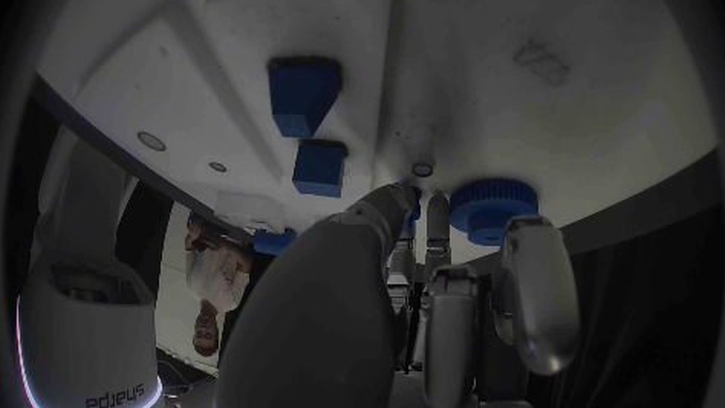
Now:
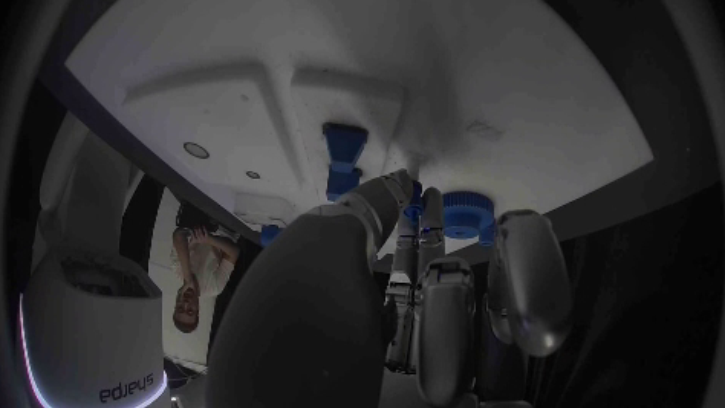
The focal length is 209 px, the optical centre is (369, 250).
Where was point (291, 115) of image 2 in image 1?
[236, 70]
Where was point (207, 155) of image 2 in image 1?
[163, 146]
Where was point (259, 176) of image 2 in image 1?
[225, 168]
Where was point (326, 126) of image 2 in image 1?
[274, 68]
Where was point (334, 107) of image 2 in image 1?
[275, 28]
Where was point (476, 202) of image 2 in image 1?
[516, 194]
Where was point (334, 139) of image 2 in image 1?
[280, 84]
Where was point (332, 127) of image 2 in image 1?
[282, 68]
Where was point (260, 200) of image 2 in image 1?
[242, 200]
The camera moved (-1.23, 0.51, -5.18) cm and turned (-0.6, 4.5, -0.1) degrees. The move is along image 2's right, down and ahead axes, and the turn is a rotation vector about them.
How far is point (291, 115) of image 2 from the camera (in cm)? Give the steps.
Match in image 1: (236, 70)
Lens distortion: too large to triangulate
Depth by eye ≈ 11.0 cm
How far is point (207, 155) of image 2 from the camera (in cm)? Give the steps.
Match in image 1: (163, 146)
Lens distortion: too large to triangulate
Depth by eye ≈ 13.3 cm
